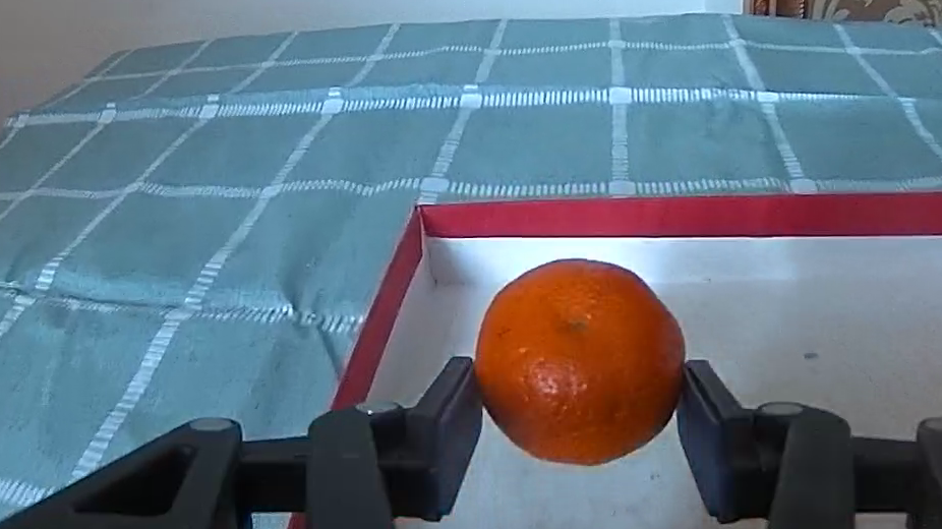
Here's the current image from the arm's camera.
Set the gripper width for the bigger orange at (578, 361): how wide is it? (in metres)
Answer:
Just about 0.038 metres.
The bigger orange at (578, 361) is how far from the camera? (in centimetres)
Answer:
Estimated at 13.0 centimetres.
